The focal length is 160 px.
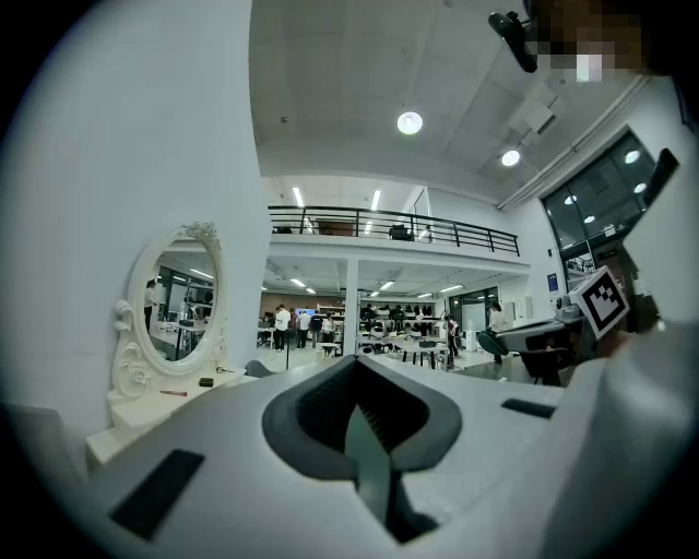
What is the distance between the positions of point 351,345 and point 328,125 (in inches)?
202.85

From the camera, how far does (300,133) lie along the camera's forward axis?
340.6 cm

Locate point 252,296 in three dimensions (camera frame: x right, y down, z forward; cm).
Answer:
(-79.0, 16.2, 119.7)

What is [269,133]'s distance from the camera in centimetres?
328.9

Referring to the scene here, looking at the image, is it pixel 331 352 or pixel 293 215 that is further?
pixel 331 352

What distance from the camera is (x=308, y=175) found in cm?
413.2

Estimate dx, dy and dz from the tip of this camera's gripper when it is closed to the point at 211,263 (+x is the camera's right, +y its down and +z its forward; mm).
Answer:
(-775, -122, 630)

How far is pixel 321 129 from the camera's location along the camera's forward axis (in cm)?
333.9

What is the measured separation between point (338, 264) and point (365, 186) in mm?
2759

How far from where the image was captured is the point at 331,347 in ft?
14.422

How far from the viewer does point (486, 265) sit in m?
3.621

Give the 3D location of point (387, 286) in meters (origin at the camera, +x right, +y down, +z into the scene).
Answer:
(1.184, 0.346, 5.424)

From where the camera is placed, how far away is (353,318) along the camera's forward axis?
309.3 centimetres

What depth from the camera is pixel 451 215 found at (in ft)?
13.722

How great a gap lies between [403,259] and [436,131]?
351.1 centimetres

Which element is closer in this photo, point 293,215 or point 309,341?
point 293,215

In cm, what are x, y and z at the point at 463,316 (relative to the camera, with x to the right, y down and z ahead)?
(452.6, 161.7, 583.6)

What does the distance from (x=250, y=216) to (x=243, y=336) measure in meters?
0.881

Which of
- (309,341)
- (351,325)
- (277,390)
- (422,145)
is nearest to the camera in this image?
(277,390)

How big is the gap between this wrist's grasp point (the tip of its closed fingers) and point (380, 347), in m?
3.721

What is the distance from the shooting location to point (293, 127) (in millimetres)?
3219

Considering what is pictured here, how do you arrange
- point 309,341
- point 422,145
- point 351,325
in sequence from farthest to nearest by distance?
point 309,341
point 422,145
point 351,325

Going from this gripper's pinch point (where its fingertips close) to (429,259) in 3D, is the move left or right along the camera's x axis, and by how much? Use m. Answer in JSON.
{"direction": "right", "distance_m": 1.754}

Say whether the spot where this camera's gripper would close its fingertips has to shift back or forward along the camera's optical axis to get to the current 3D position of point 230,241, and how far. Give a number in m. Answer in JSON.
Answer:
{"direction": "forward", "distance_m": 0.734}

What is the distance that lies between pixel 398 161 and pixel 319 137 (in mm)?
2188

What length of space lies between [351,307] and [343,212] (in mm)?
2250

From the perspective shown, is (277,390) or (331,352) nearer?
(277,390)
